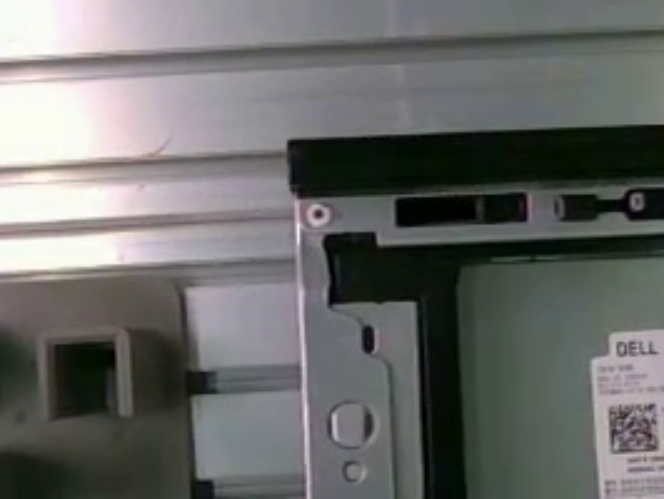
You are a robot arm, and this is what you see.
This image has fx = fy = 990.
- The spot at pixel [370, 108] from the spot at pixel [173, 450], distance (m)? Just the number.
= 0.145
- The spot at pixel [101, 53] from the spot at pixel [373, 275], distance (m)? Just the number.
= 0.219
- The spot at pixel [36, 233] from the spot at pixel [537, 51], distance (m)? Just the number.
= 0.199
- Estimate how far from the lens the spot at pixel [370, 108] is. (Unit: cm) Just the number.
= 37.2
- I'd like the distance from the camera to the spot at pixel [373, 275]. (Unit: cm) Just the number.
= 19.6
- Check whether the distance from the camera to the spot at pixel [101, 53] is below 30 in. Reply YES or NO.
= YES
